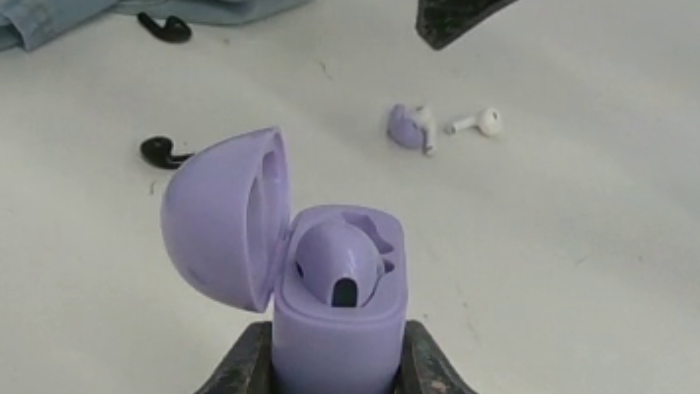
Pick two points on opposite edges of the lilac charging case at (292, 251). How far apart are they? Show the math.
Actual size ~ 4.5 cm
Edge pixels: (217, 146), (392, 391)
Apparent size = sqrt((392 - 217)**2 + (391 - 146)**2) = 301 px
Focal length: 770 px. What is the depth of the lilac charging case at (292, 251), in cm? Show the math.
Distance = focal length * actual size / apparent size = 770 * 4.5 / 301 = 11.5 cm
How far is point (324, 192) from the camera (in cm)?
37.4
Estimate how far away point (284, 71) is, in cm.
42.9
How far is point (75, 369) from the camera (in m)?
0.285
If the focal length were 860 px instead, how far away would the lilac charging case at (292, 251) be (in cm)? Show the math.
Distance = focal length * actual size / apparent size = 860 * 4.5 / 301 = 12.9 cm
